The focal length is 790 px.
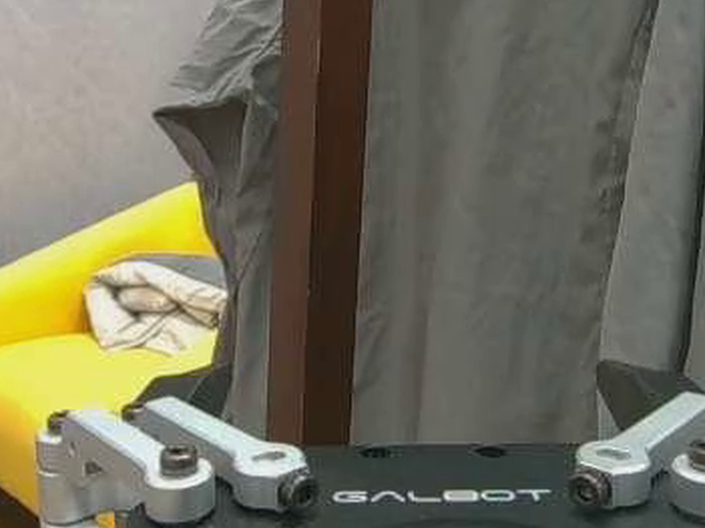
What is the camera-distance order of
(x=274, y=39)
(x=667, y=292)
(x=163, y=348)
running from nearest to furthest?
(x=667, y=292) < (x=274, y=39) < (x=163, y=348)

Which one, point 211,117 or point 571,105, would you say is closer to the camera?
point 571,105

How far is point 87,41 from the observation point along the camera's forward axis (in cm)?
213.6

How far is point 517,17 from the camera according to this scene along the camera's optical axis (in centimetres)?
42.8

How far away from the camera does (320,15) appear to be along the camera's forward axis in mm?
416

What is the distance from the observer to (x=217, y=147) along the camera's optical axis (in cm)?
61.0

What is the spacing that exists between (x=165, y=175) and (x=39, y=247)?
0.434 m

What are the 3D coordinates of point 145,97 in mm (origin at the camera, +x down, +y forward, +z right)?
(-488, 2284, -602)

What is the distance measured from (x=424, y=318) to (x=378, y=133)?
12.4 centimetres

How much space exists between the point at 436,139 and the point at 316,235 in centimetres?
10.0

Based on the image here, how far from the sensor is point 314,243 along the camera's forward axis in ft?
1.455

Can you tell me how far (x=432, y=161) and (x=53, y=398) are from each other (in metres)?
1.307

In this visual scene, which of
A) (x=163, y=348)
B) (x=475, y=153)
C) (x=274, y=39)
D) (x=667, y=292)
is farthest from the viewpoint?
(x=163, y=348)

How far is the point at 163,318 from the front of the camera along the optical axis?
1.949 meters

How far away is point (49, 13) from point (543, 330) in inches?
77.26

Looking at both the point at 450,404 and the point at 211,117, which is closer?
the point at 450,404

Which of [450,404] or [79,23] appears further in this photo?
[79,23]

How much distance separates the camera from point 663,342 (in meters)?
0.358

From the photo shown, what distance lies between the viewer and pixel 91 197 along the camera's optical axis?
7.310ft

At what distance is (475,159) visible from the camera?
45.3cm

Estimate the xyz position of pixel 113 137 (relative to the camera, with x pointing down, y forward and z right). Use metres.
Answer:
(-0.362, 2.243, -0.680)

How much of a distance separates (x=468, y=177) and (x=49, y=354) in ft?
5.195

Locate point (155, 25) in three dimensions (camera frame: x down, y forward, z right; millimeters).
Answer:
(-701, 2273, -576)
